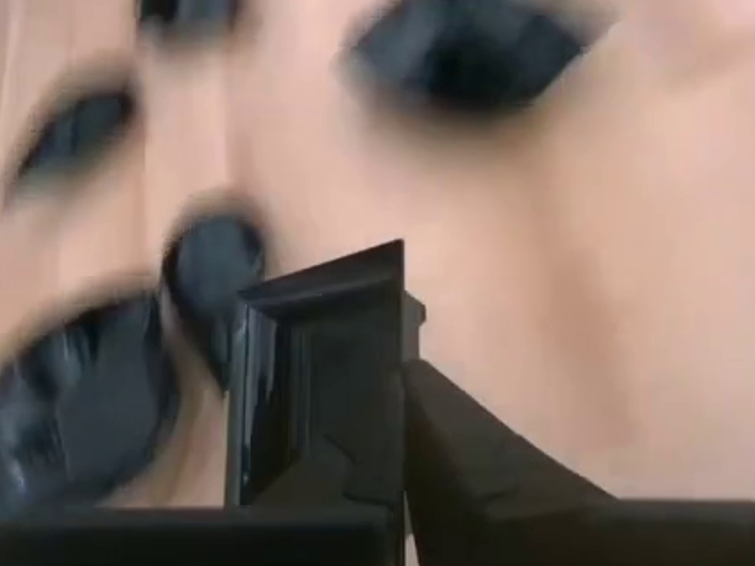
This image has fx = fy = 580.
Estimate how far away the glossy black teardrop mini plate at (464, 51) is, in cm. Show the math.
Actual size ~ 10.1 cm
Opposite edges: (353, 49), (582, 49)
Size in the image = 582 - 353 = 229 px
Depth = focal length * actual size / size in the image = 580 * 10.1 / 229 = 25.6 cm
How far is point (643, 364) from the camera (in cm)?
20.9
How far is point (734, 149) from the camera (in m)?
0.230
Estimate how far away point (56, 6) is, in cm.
35.6
